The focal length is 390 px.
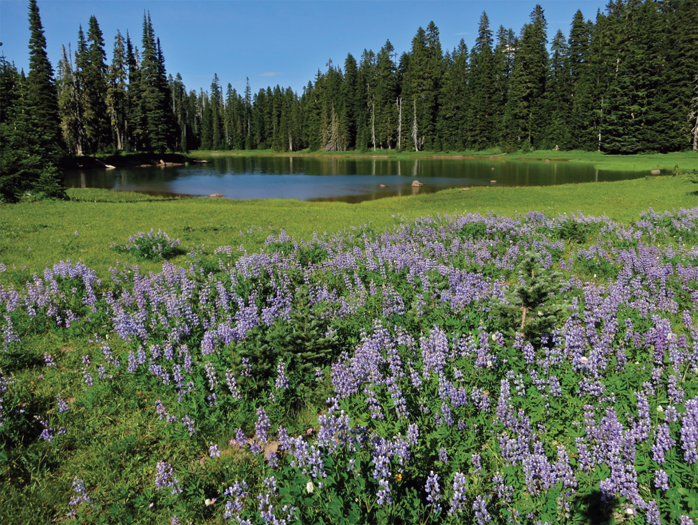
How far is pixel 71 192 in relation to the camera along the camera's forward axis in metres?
34.5

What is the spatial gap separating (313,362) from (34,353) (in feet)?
14.3

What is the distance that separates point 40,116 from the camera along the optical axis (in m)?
56.3

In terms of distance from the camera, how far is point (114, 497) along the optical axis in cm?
355

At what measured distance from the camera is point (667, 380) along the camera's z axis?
4250mm

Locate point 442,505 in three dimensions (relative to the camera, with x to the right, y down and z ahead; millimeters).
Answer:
(789, 2058, 3316)

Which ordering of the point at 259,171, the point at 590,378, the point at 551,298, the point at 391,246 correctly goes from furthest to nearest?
the point at 259,171, the point at 391,246, the point at 551,298, the point at 590,378

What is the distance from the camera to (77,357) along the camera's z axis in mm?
5918

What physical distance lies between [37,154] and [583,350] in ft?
106

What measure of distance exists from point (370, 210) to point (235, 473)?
2147 centimetres

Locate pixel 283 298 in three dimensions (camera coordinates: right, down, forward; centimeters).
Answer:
(-119, 65, 714)

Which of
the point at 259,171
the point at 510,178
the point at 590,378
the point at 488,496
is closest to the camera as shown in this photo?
the point at 488,496

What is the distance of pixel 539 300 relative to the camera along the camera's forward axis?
5.22m

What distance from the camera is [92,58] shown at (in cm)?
7494

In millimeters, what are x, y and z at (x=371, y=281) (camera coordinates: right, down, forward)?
(474, 393, 8172)

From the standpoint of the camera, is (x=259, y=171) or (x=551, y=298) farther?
(x=259, y=171)

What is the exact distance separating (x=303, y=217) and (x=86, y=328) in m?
14.2

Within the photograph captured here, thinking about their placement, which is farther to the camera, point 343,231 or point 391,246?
point 343,231

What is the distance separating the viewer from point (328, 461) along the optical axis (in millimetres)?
3088

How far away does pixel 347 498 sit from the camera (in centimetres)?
297

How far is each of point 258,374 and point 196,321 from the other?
1840mm

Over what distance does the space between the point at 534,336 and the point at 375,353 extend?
225 centimetres

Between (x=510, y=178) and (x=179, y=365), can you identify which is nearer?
(x=179, y=365)
